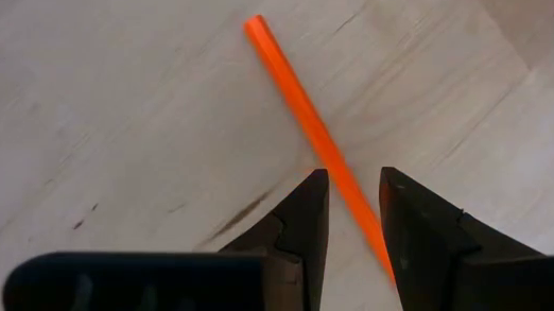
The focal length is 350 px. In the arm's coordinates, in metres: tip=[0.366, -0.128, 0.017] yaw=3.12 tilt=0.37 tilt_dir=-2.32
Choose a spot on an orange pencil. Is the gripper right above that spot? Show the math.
Orange pencil: pixel (266, 47)
Spot straight below the gripper: (327, 171)
Error right in the image ≈ -0.023 m
Error up in the image ≈ 0.046 m
Image right, in the arm's axes = (cos(yaw), sin(yaw)) = (cos(3.12), sin(3.12)) = (-1.000, 0.022)
Image up, in the arm's axes = (-sin(yaw), cos(yaw)) = (-0.022, -1.000)
Move = error right · image right + error up · image up = -0.023 · (-1.000, 0.022) + 0.046 · (-0.022, -1.000) = (0.022, -0.047) m
Goal = tip + move = (0.366, -0.128) + (0.022, -0.047) = (0.388, -0.175) m
Length of the move = √(0.022² + (-0.047)²) = 0.052 m
Lined up (within 0.02 m)? 0.052 ≥ 0.02, so no
